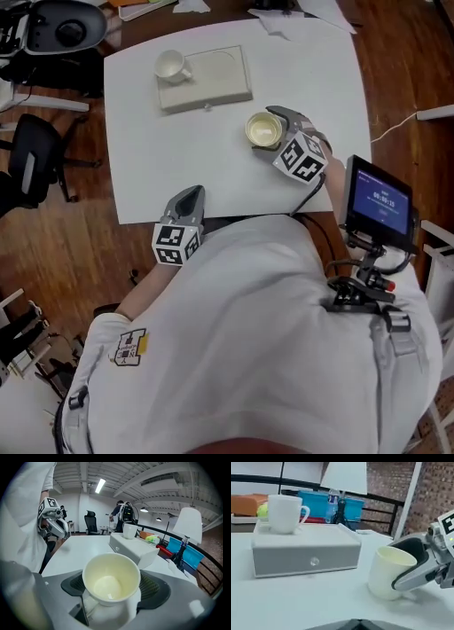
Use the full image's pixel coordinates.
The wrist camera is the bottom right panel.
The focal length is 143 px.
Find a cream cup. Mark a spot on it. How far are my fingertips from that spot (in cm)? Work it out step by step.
Where the fingertips would meet: pixel (367, 615), depth ≈ 11.0 cm
Cream cup: pixel (390, 571), depth ≈ 25.5 cm
Ahead = object depth - fingertip depth = 25.5 - 11.0 = 14.5 cm
Right of the fingertips ≈ 5.1 cm
Down from the fingertips ≈ -1.3 cm
Straight-line distance = √(ahead² + right² + down²) = √(14.5² + 5.1² + (-1.3)²) = 15.4 cm
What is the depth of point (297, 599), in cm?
23.7
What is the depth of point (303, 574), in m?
0.304
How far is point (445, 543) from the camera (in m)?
0.209
